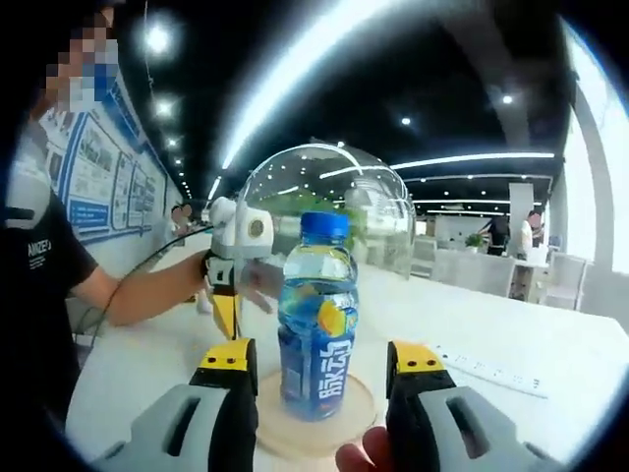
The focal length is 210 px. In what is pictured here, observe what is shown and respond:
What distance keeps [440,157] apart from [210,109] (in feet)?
13.90

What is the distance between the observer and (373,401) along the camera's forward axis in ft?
0.62

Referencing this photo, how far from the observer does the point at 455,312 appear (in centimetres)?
50.8

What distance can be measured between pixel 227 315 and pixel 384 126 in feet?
11.62

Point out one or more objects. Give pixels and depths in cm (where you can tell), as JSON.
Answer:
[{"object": "bottle", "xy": [316, 315], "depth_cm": 14.5}, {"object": "white power strip", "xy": [491, 361]}]

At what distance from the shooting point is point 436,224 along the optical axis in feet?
16.10

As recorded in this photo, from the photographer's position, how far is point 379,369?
275mm

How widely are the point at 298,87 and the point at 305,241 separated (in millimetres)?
2914

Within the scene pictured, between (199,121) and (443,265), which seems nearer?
(443,265)

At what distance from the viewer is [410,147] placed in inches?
132.42

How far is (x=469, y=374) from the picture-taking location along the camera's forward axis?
0.22 m

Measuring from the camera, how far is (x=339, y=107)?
2610 millimetres

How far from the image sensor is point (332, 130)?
3.24 m

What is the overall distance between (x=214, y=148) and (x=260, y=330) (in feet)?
15.08

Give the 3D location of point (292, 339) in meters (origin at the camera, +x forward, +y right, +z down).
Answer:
(0.153, -0.025, 0.078)

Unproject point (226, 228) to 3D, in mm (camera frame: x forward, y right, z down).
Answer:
(245, -123, -17)

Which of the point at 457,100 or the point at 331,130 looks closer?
the point at 457,100

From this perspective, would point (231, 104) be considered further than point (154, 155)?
No
